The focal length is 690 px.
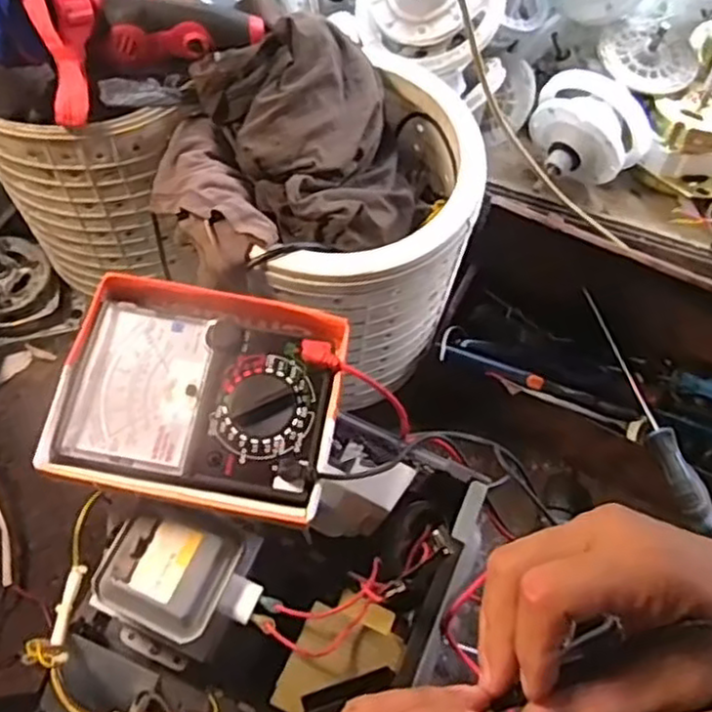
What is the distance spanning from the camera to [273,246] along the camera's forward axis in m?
0.586

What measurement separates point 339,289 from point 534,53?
57.6 cm

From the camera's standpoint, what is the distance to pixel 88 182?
67.1 centimetres

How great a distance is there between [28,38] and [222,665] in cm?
52.7

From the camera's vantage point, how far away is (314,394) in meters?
0.418

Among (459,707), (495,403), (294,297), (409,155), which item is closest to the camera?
(459,707)

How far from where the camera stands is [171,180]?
62.2 cm

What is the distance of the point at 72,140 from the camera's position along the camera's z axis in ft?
2.034

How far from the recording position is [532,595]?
0.271 metres

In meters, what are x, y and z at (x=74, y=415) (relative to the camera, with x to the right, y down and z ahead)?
(-0.163, 0.034, 0.401)

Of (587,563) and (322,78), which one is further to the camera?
(322,78)

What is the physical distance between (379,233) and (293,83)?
0.534 ft

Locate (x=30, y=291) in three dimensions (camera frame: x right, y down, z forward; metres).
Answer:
(-0.409, -0.081, 0.862)

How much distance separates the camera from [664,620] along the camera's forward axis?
0.900 ft

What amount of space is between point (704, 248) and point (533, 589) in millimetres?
721

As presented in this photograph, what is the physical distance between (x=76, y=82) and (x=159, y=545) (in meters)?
0.412

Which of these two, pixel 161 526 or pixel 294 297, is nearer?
pixel 161 526

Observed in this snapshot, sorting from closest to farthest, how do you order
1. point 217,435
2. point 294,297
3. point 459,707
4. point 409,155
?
point 459,707 → point 217,435 → point 294,297 → point 409,155

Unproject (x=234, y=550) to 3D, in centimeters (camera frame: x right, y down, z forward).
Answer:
(-7.2, 11.5, 41.4)

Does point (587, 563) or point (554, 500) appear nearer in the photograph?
point (587, 563)

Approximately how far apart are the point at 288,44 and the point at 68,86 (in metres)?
0.200

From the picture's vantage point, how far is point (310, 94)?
2.068 ft

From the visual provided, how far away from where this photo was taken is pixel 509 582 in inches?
11.41
